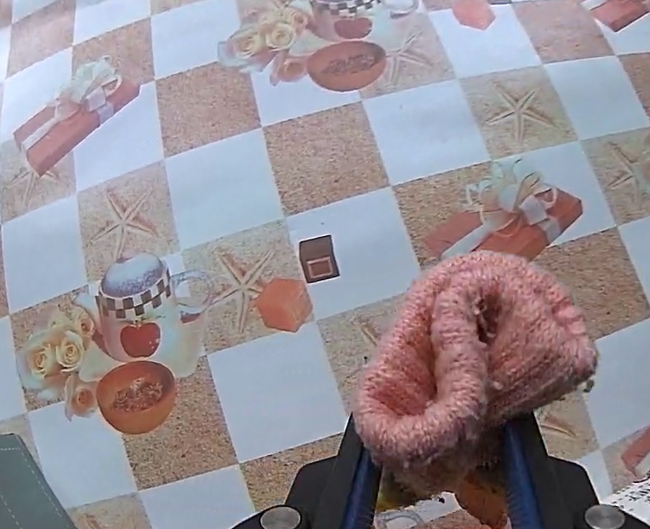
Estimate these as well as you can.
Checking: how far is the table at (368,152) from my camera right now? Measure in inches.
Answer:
12.5 inches
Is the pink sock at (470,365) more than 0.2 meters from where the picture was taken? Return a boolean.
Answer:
False
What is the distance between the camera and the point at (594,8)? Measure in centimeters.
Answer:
34.3 centimeters
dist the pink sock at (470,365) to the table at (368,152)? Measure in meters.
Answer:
0.240 meters
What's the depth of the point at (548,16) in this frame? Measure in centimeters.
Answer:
34.1 centimeters
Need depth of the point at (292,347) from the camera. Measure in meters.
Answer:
0.288 meters
